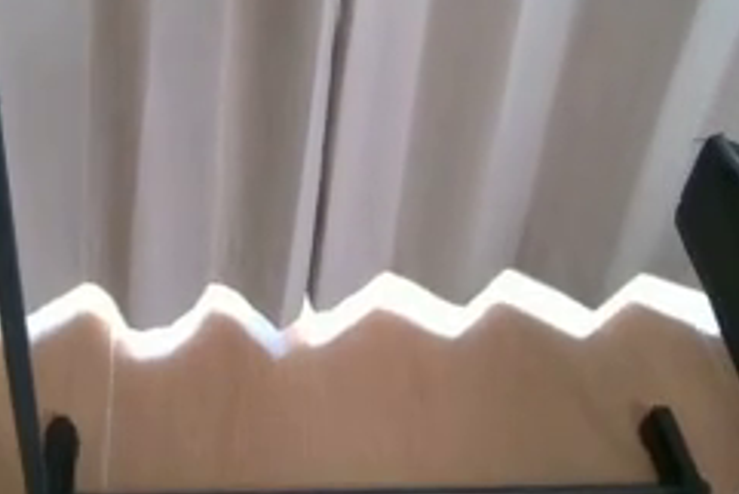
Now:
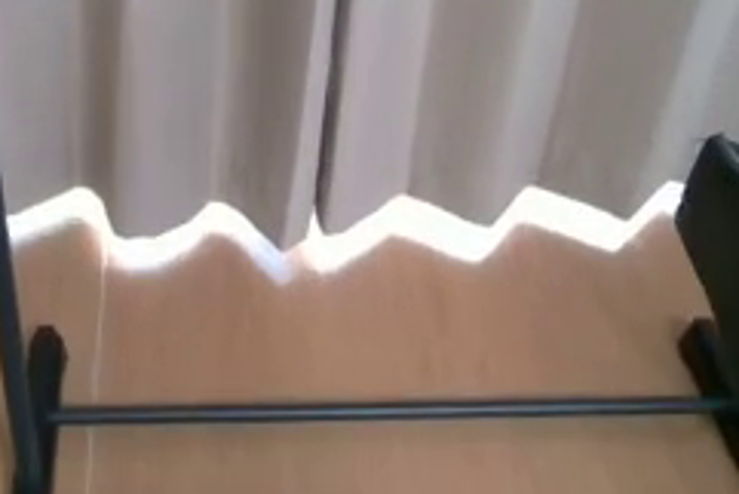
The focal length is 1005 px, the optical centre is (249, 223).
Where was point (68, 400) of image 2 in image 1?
[81, 488]
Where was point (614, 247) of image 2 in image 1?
[583, 333]
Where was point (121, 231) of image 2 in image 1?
[132, 324]
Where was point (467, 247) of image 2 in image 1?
[446, 325]
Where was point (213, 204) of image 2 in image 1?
[214, 286]
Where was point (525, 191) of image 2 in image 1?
[503, 274]
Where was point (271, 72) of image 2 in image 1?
[268, 186]
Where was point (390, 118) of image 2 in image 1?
[379, 222]
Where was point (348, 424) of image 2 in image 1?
out of view
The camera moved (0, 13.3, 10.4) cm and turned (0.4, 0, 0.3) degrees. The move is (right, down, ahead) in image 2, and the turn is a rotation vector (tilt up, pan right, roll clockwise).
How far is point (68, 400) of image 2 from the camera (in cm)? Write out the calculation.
Match in image 1: (81, 488)
Lens distortion: small
Without the rotation = (81, 488) rotated by (-0.4, 0, -0.3) degrees = (82, 496)
Shift in y = 496 - 400 = 96 px
Pixels from centre = 496 - 223 = 273 px
Depth = (focal length × move down - pixels from centre × move ahead) / shift = (1005 × 13.3 - 273 × 10.4) / 96 = (13366.5 - 2839.2) / 96 = 10527.3 / 96 = 109.7 cm
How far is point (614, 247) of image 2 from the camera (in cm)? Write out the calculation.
Match in image 1: (583, 333)
Lens distortion: small
Without the rotation = (583, 333) rotated by (-0.4, 0, -0.3) degrees = (584, 338)
Shift in y = 338 - 247 = 91 px
Pixels from centre = 338 - 223 = 115 px
Depth = (focal length × move down - pixels from centre × move ahead) / shift = (1005 × 13.3 - 115 × 10.4) / 91 = (13366.5 - 1196) / 91 = 12170.5 / 91 = 133.7 cm
